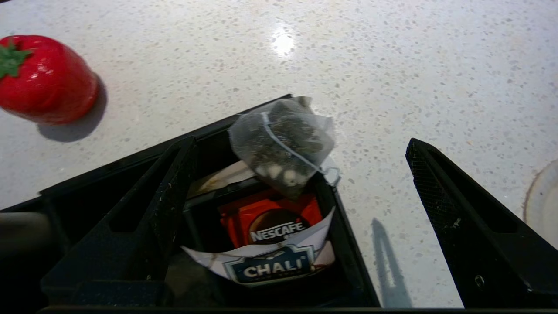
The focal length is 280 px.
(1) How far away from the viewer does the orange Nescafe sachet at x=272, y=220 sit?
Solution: Approximately 6.7 inches.
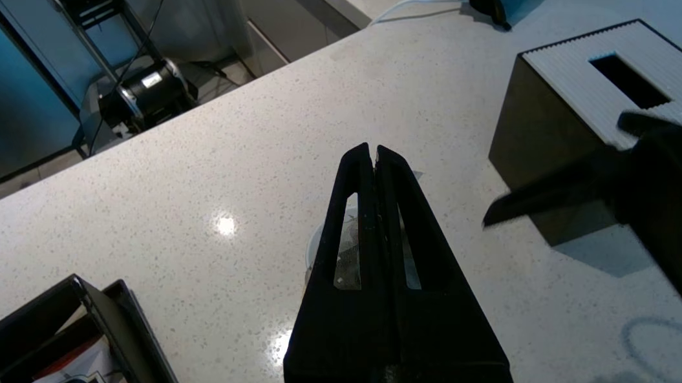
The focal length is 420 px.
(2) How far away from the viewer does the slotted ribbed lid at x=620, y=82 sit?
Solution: Approximately 14.5 inches.
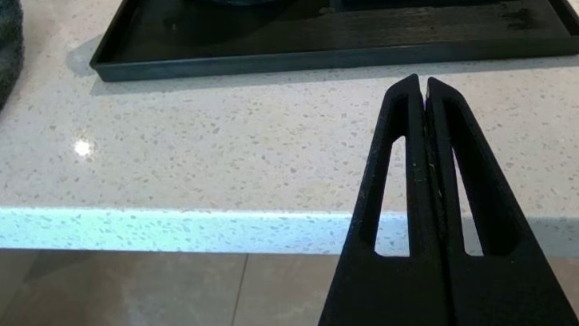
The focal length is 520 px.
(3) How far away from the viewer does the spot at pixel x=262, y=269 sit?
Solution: Approximately 49.8 inches.
